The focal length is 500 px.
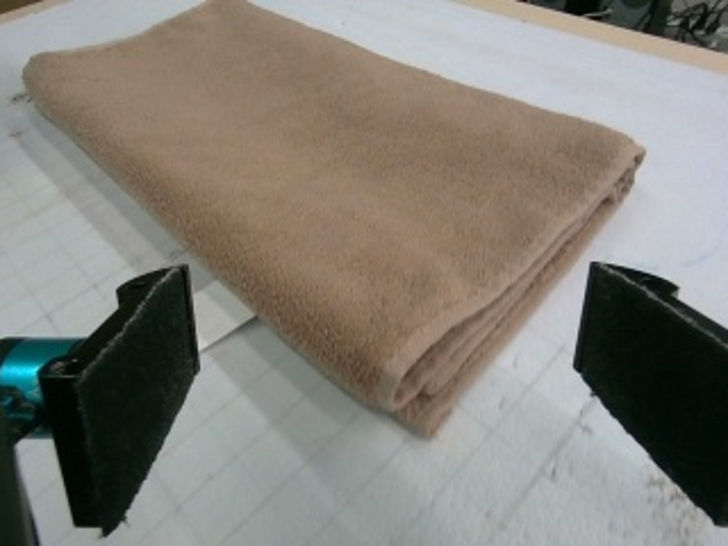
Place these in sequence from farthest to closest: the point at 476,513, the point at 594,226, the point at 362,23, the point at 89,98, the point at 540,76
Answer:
1. the point at 362,23
2. the point at 540,76
3. the point at 89,98
4. the point at 594,226
5. the point at 476,513

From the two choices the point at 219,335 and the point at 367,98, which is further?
the point at 367,98

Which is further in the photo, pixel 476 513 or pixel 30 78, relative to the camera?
pixel 30 78

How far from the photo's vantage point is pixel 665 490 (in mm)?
163

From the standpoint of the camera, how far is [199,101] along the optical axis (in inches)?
11.67

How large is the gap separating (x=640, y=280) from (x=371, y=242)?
0.12 meters

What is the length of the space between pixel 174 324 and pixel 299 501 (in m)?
0.10

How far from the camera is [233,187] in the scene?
0.22 metres

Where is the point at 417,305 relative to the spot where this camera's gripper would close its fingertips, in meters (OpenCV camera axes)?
(0.016, 0.005, 0.059)

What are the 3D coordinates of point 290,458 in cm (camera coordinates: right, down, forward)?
(-2.6, 6.5, 17.2)

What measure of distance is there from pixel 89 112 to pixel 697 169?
335mm

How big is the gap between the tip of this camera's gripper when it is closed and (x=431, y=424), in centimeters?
8.0

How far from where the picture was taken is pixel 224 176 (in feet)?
0.76

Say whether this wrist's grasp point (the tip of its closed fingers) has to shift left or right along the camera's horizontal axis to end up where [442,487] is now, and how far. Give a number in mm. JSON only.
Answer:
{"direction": "right", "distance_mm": 24}

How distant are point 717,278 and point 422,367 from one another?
144 millimetres

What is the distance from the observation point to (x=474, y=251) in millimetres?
203

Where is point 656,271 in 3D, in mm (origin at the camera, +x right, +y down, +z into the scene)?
(129, 0, 226)

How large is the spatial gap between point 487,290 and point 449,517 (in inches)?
3.09

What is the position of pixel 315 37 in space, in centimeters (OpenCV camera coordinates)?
(-3.3, -15.6, 32.5)

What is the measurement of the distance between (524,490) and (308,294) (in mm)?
97

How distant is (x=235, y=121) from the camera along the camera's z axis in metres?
0.28

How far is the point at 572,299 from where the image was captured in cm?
21.7

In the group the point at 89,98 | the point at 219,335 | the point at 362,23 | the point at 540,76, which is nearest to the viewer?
the point at 219,335

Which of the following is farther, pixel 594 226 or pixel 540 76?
pixel 540 76

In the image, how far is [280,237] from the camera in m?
0.20

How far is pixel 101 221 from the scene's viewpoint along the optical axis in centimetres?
25.9

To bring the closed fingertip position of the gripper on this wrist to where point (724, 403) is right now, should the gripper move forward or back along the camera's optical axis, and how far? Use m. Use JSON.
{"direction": "back", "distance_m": 0.042}
